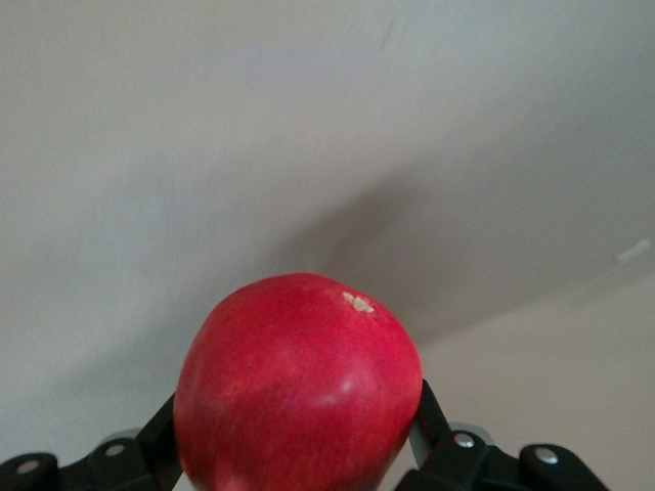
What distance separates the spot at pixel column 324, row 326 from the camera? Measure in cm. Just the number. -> 10.8
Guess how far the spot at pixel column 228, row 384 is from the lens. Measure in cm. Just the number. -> 10.4
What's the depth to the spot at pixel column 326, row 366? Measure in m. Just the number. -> 0.103
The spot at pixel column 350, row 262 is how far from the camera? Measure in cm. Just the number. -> 18.4
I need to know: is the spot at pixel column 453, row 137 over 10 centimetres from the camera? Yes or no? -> yes
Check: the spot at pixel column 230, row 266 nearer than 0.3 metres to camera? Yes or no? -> yes
